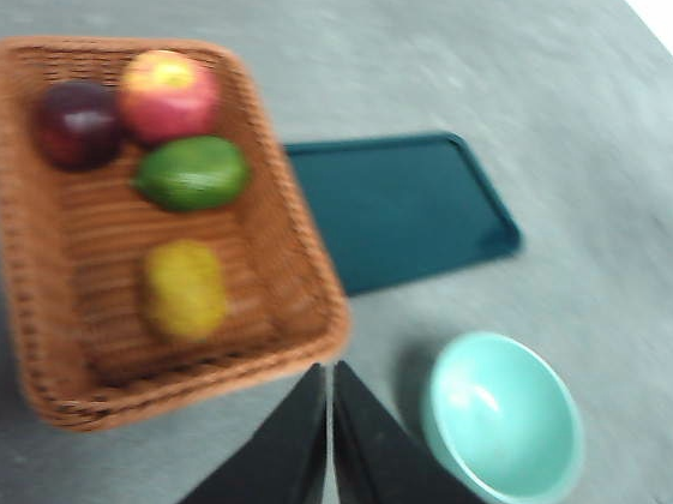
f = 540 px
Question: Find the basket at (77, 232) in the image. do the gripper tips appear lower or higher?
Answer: Lower.

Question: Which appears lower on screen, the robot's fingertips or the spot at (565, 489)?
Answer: The spot at (565, 489).

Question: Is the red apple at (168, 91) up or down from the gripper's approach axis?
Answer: up

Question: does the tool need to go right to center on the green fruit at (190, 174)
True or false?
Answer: False.

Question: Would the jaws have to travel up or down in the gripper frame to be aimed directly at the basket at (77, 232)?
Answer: down

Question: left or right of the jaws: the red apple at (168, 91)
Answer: left

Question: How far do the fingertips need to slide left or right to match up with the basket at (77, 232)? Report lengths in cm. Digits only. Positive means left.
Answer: +18.1

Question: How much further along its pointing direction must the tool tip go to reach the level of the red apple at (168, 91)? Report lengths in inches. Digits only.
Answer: 12.2

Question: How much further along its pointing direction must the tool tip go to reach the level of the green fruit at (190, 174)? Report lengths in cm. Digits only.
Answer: 28.1

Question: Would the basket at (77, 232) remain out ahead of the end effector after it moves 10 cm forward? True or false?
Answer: True.

